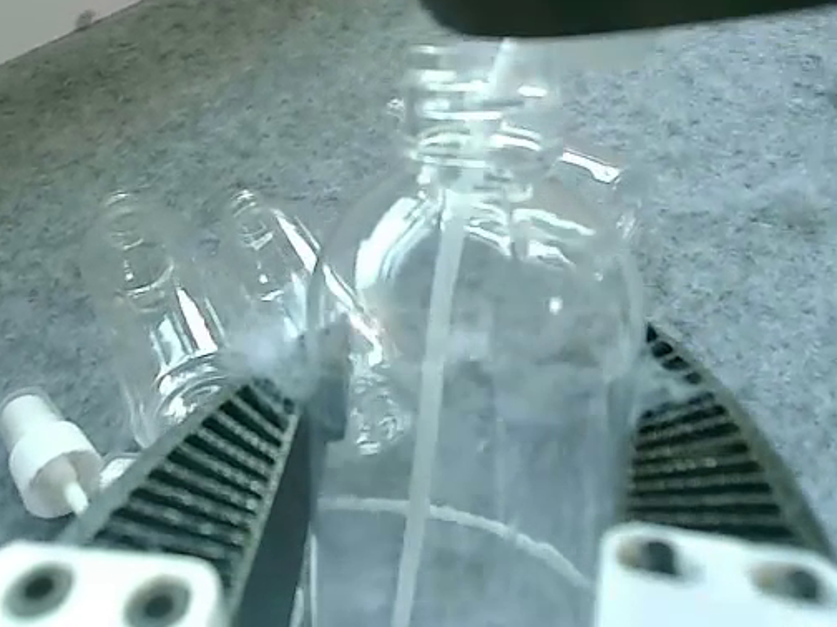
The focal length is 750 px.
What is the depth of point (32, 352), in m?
0.27
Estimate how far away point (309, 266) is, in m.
0.29
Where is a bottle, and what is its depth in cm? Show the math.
Location: (161, 307)
Opposite edges: (103, 328), (234, 286)
Size in the image = sqrt((234 - 103)^2 + (328 - 286)^2) = 138 px
Real size: about 4.9 cm
Distance from the camera = focal length * real size / size in the image = 750 * 4.9 / 138 = 26.6 cm
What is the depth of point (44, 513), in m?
0.21
